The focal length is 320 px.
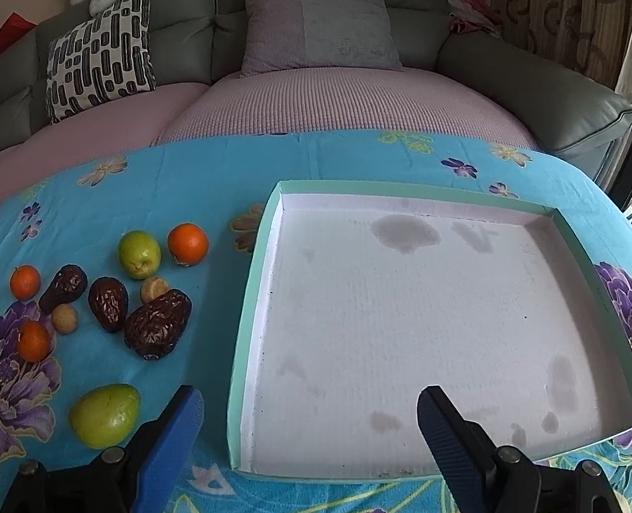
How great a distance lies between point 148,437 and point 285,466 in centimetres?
10.5

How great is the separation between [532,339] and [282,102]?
52.1 centimetres

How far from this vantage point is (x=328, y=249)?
10.31 inches

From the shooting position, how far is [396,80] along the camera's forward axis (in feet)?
2.11

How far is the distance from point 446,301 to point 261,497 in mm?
183

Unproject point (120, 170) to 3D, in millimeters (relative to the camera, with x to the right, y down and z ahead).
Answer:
(-278, -136, 390)

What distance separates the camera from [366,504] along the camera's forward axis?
0.13 metres

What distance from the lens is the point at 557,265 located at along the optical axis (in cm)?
25.4

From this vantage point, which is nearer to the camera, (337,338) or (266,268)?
(337,338)

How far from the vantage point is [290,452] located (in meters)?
0.15

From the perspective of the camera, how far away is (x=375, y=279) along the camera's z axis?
0.24 meters

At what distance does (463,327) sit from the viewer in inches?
8.19

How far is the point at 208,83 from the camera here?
2.960 ft

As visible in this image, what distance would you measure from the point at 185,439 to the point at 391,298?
6.89 inches

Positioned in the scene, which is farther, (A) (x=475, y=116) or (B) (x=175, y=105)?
(B) (x=175, y=105)

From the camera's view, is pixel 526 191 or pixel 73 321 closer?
pixel 73 321

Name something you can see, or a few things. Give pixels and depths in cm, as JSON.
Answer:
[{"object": "shallow teal tray", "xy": [247, 322], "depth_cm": 18.5}, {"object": "largest date", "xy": [158, 323], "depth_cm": 19.0}]

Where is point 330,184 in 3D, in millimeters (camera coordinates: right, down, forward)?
(13, -65, 282)
